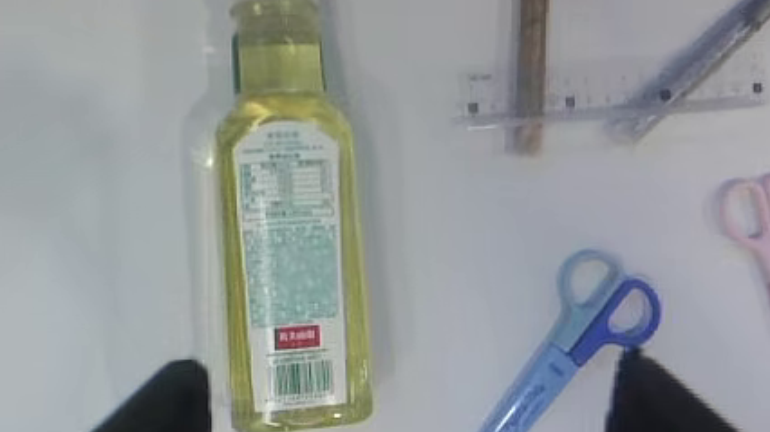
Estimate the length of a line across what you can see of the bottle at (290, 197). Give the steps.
Real size: about 5.8 cm
Edge pixels: (217, 204), (356, 192)
Size in the image = sqrt((356 - 217)^2 + (204 - 192)^2) = 140 px
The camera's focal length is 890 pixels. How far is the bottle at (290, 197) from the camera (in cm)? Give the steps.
Distance from the camera = focal length * real size / size in the image = 890 * 5.8 / 140 = 36.9 cm
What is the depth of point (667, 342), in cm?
44.4
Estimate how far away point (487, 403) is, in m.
0.427
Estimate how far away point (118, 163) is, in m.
0.417
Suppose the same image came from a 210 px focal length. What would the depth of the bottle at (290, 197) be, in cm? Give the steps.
Distance from the camera = focal length * real size / size in the image = 210 * 5.8 / 140 = 8.7 cm
